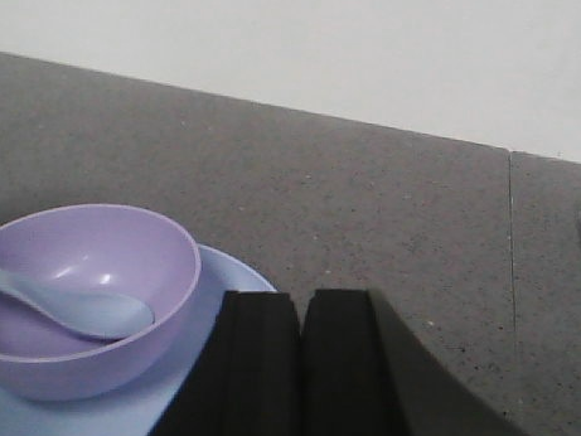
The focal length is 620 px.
Q: Say the depth of pixel (208, 58).
1) 215.6 centimetres
2) 69.6 centimetres
3) 122.5 centimetres
4) 39.5 centimetres
A: 2) 69.6 centimetres
Q: Say the depth of pixel (490, 310).
1) 101.5 centimetres
2) 43.6 centimetres
3) 66.5 centimetres
4) 154.9 centimetres
A: 2) 43.6 centimetres
Q: Say the depth of pixel (579, 87).
1) 29.8 centimetres
2) 59.6 centimetres
A: 2) 59.6 centimetres
Q: Say the depth of pixel (138, 200).
1) 20.0 centimetres
2) 12.4 centimetres
3) 32.2 centimetres
4) 52.0 centimetres
A: 4) 52.0 centimetres
Q: Say the depth of pixel (174, 97).
1) 69.9 centimetres
2) 32.8 centimetres
A: 1) 69.9 centimetres
Q: Say the depth of pixel (158, 306).
1) 58.8 centimetres
2) 39.2 centimetres
A: 2) 39.2 centimetres
Q: Pixel (19, 183) closer than 20 centimetres to the lens?
1) No
2) Yes
A: 1) No
